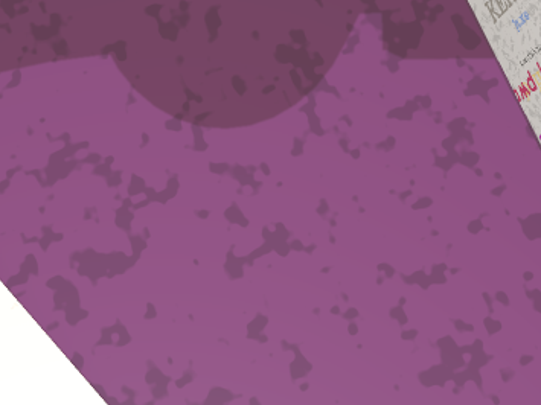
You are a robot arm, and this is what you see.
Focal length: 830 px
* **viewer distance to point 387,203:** 25.9 cm
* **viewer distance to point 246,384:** 24.5 cm
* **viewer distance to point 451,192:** 26.2 cm
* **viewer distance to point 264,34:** 26.5 cm
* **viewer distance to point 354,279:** 25.4 cm
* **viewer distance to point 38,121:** 25.2 cm
